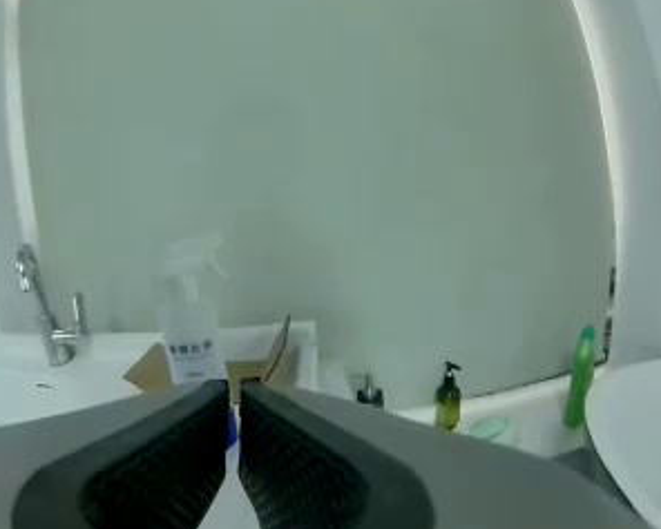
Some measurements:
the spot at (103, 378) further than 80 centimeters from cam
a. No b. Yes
a
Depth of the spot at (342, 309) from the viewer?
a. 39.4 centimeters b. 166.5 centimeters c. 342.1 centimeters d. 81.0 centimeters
d
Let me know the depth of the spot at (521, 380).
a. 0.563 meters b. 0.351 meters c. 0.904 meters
c
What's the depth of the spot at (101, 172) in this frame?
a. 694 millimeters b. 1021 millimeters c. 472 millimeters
a
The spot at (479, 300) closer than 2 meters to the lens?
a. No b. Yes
b
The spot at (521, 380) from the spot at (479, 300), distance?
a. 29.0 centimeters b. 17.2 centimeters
a
